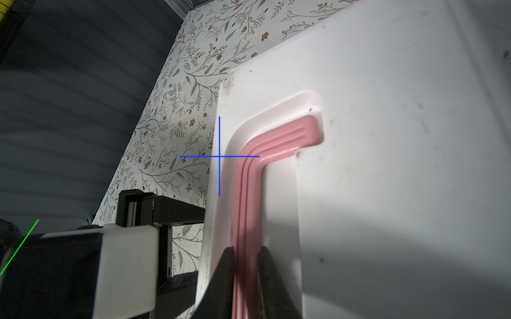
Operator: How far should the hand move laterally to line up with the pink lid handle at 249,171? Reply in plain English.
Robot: 0.3 cm to the right, more or less.
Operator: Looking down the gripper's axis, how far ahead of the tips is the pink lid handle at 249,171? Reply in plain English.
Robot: Something like 2.9 cm.
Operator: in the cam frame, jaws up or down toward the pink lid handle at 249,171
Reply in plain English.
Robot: Up from the camera's view.
